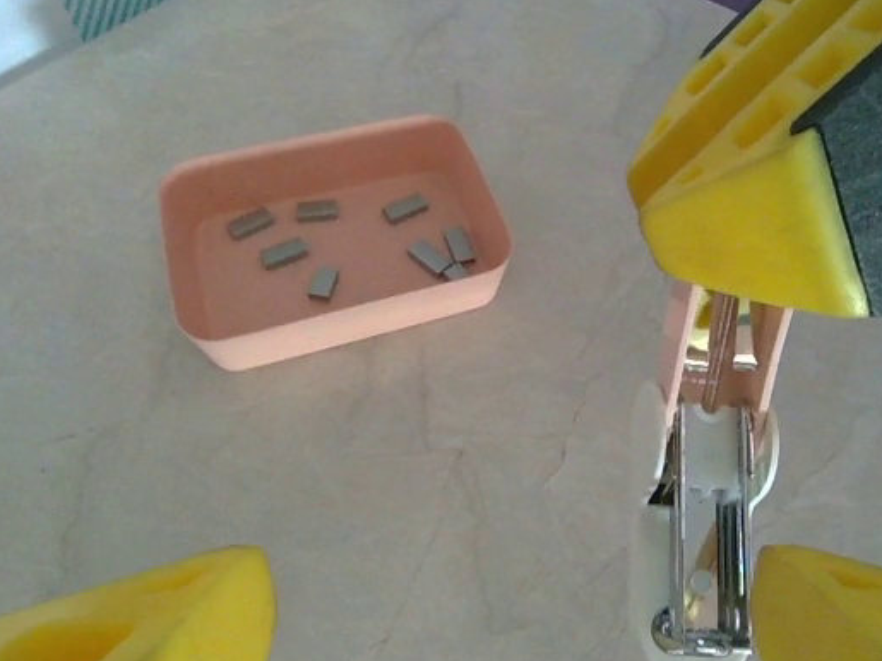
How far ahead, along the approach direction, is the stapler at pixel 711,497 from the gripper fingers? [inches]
1.8
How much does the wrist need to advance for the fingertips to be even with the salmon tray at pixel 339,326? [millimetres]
254
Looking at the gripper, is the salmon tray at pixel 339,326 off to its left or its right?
left
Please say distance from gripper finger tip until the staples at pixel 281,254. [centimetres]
35.0
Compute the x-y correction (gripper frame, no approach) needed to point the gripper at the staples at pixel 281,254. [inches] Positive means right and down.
[-5.4, 2.6]
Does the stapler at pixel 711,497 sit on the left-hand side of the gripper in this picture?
no
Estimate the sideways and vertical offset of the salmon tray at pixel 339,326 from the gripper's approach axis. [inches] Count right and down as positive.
[-3.5, 3.3]
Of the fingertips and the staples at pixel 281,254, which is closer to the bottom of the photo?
the fingertips
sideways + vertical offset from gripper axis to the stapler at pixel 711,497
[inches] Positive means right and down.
[1.7, 1.0]
